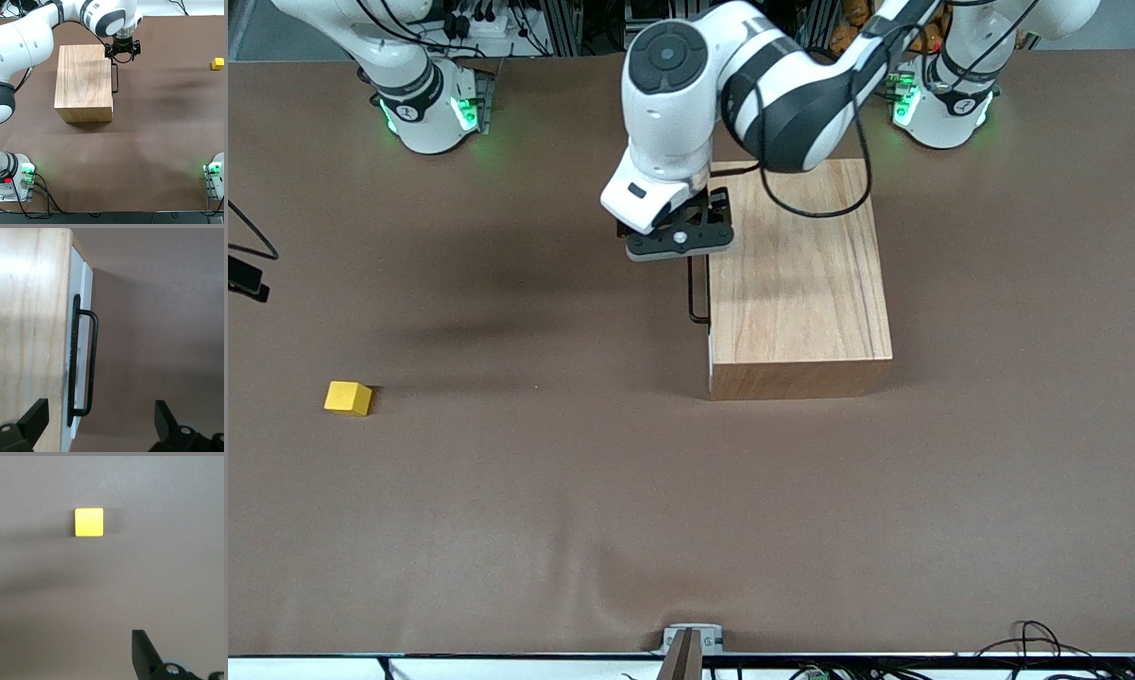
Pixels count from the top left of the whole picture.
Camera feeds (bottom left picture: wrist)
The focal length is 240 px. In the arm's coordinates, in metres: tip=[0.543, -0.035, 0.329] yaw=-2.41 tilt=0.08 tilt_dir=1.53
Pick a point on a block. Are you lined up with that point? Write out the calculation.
Block: at (90, 522)
Spot straight below the gripper: (79, 547)
Offset right in the image ≈ 0.021 m
Offset up in the image ≈ 0.052 m
Image right, in the arm's axes = (cos(yaw), sin(yaw)) = (cos(-2.41), sin(-2.41)) = (-0.744, -0.668)
Image up, in the arm's axes = (-sin(yaw), cos(yaw)) = (0.668, -0.744)
Move = offset right × image right + offset up × image up = 0.021 × (-0.744, -0.668) + 0.052 × (0.668, -0.744) = (0.019, -0.053) m
New position = tip + move = (0.543, -0.035) + (0.019, -0.053) = (0.562, -0.088) m
Distance to move = √(0.019² + (-0.053)²) = 0.056 m
Lined up (within 0.02 m)? 0.056 ≥ 0.02, so no
